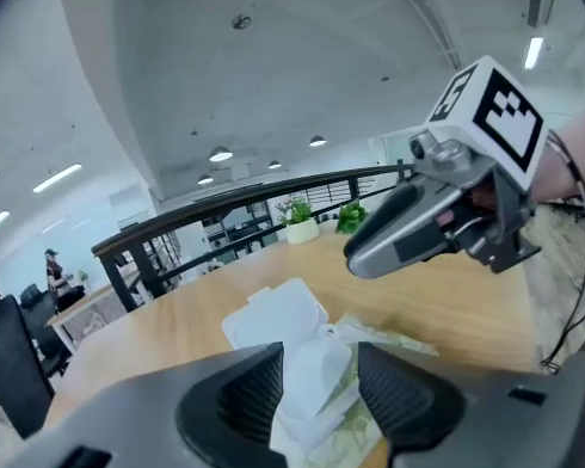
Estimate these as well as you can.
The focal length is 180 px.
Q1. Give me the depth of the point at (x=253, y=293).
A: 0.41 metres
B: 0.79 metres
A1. A

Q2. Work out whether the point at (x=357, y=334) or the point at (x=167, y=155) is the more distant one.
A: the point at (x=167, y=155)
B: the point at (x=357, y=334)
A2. A

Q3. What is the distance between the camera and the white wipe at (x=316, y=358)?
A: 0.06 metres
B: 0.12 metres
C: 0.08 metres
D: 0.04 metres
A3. B

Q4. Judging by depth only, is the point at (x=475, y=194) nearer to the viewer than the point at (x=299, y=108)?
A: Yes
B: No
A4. A

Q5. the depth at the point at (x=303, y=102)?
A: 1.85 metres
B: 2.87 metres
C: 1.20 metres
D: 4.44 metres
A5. D

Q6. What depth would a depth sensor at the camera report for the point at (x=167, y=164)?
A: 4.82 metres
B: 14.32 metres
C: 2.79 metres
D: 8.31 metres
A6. A

